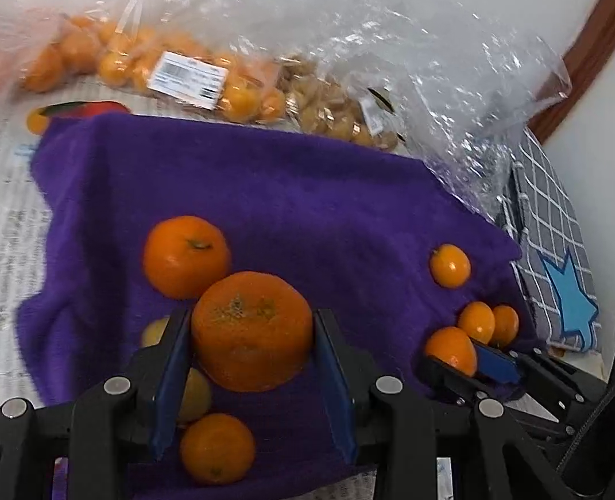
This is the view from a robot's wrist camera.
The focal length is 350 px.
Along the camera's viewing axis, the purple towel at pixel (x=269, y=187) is 24.5 cm out.
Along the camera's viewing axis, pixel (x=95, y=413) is 6.0 cm out.
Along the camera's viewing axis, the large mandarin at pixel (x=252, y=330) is 10.1 cm out.
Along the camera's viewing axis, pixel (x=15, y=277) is 13.7 cm out.
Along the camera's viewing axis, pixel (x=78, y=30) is 21.2 cm out.
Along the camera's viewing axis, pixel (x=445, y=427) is 7.2 cm out.
